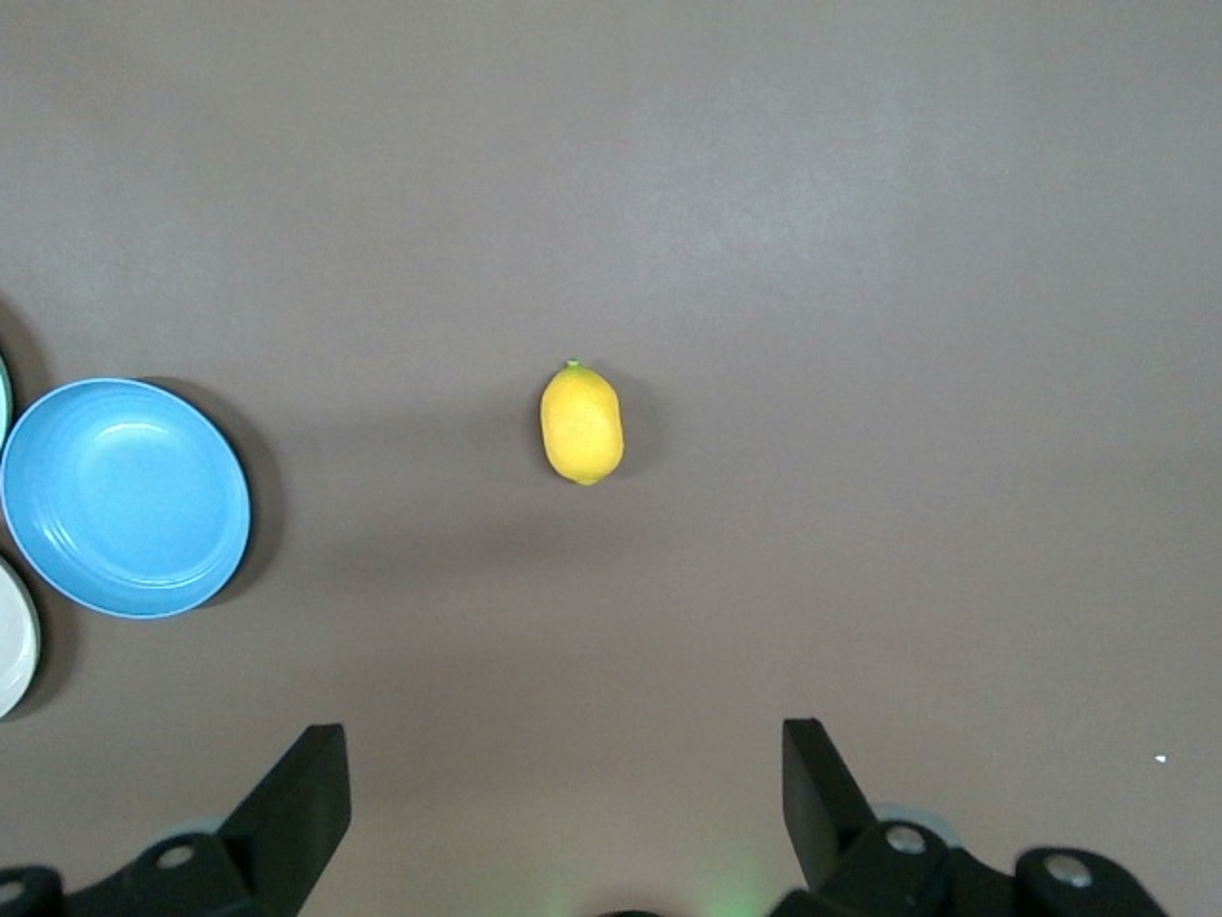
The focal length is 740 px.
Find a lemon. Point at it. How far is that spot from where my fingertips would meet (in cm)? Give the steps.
Where the fingertips would meet: at (566, 730), depth ≈ 16.4 cm
Lemon: at (581, 426), depth ≈ 53.6 cm
Ahead = object depth − fingertip depth = 53.6 − 16.4 = 37.2 cm
Right of the fingertips ≈ -1.4 cm
Down from the fingertips ≈ -8.5 cm
Distance = √(ahead² + right² + down²) = √(37.2² + (-1.4)² + (-8.5)²) = 38.2 cm
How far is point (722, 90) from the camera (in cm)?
53.2
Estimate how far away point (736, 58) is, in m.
0.53
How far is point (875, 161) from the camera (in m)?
0.54
